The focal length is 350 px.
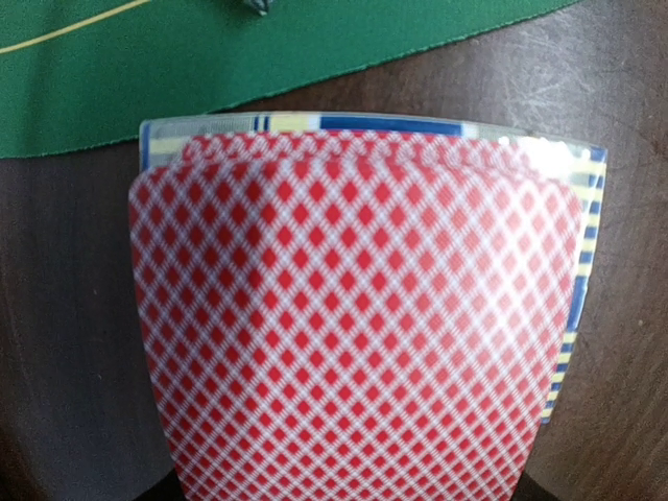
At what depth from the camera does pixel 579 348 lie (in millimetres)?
87

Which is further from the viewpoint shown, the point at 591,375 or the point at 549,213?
the point at 591,375

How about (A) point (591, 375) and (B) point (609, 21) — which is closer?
(B) point (609, 21)

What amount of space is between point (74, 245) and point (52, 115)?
0.127 feet

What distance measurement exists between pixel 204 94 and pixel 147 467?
129 mm

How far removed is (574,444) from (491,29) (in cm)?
13.5

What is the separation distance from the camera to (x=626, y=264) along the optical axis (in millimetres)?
80

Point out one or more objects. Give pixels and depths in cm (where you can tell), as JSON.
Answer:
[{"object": "blue-and-yellow striped card box", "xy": [585, 240]}, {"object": "cards", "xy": [355, 314], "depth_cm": 4.6}]

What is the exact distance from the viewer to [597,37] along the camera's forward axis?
64mm

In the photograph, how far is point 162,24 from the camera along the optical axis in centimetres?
6.4

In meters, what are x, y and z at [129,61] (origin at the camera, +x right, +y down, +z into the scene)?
(-0.053, -0.050, 0.066)

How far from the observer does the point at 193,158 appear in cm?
5.2

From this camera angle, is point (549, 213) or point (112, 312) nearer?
point (549, 213)

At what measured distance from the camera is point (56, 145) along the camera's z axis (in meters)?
0.072

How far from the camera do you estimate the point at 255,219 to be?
4.3cm

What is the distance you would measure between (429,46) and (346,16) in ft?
0.064

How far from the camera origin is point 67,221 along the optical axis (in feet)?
0.262

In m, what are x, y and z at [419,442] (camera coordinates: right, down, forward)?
(0.013, 0.030, 0.052)
